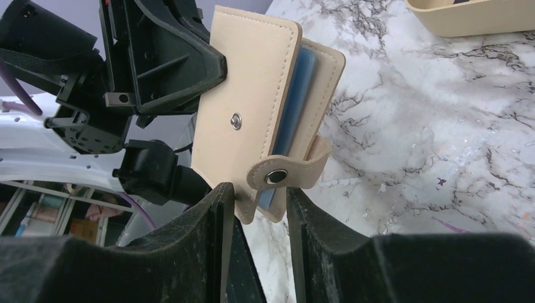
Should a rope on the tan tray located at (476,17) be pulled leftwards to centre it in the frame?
yes

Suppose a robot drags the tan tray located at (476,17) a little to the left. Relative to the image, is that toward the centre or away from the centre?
toward the centre

